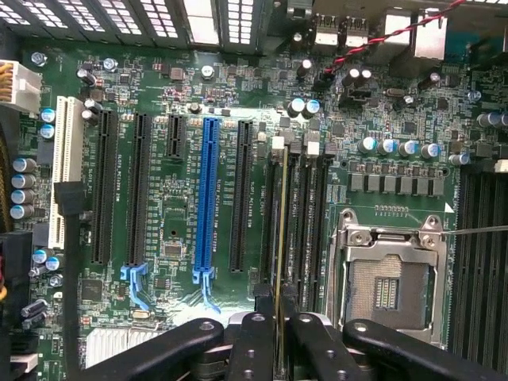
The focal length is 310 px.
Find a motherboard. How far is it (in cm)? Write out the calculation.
Location: (233, 176)
Edge pixels: (20, 209), (454, 228)
Size in the image = sqrt((454 - 20)^2 + (228 - 209)^2) = 434 px
Physical size ≈ 26.7 cm
Distance = focal length * physical size / size in the image = 310 * 26.7 / 434 = 19.1 cm
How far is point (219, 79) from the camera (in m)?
0.192
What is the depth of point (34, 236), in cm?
18.4
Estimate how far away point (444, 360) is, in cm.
8.2
